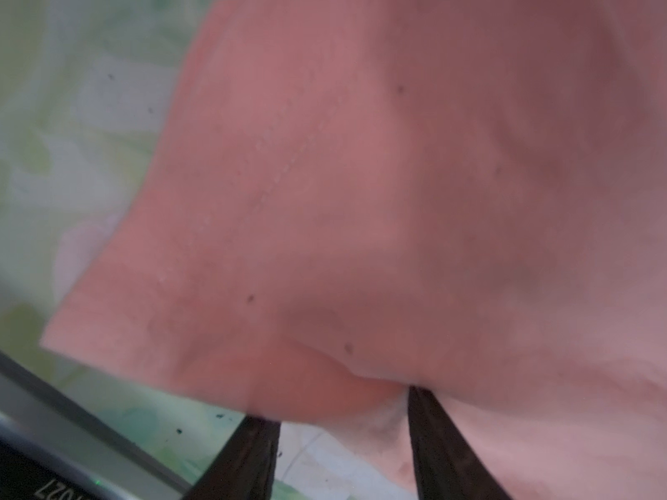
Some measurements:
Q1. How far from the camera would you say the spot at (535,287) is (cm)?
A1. Roughly 7.7 cm from the viewpoint.

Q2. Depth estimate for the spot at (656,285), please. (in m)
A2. I'd say 0.075 m.

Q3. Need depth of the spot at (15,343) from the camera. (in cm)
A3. About 9.1 cm.

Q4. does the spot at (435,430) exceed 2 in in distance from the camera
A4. yes

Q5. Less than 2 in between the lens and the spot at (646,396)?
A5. no

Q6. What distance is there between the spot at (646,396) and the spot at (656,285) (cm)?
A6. My estimate is 4.1 cm.

